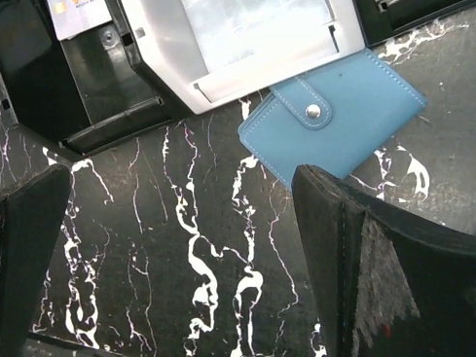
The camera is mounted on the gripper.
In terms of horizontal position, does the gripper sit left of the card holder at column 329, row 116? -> yep
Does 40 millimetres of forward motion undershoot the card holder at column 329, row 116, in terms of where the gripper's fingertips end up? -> yep
